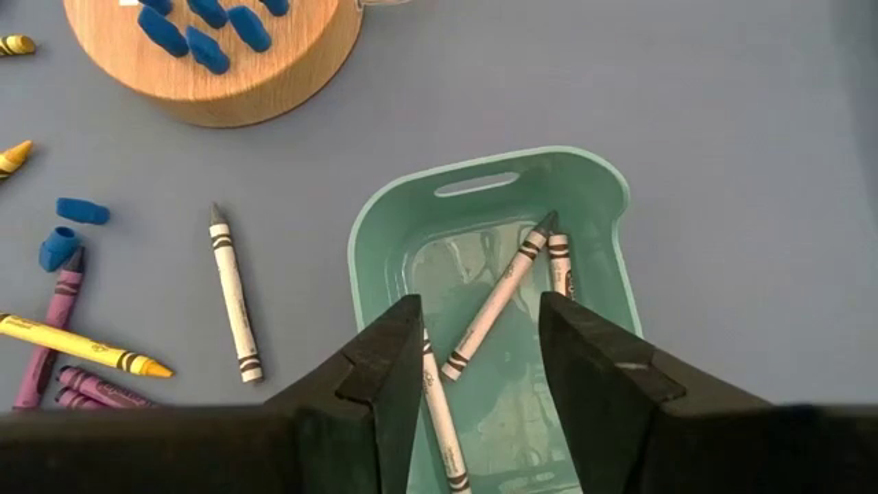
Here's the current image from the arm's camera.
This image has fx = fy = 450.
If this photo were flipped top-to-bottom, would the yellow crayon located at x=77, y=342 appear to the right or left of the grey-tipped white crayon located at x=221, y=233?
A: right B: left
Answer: B
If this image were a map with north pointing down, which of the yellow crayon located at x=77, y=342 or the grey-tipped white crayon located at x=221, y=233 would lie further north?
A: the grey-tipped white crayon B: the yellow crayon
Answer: B
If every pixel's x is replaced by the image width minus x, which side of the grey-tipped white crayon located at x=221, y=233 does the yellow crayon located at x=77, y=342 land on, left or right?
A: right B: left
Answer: A
